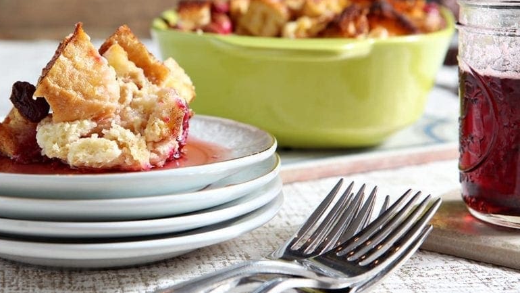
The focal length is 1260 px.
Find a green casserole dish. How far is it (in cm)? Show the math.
Location: (311, 82)
Edge pixels: (162, 53), (429, 88)
Size in the image = sqrt((429 - 162)^2 + (88 - 53)^2) = 269 px
Real size ≈ 16.2 cm
Depth = focal length * real size / size in the image = 1260 * 16.2 / 269 = 75.9 cm
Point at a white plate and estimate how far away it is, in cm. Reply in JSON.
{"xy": [90, 247], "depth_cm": 53.9}
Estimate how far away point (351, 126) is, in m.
0.753
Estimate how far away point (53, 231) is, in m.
0.538
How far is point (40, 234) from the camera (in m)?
0.540
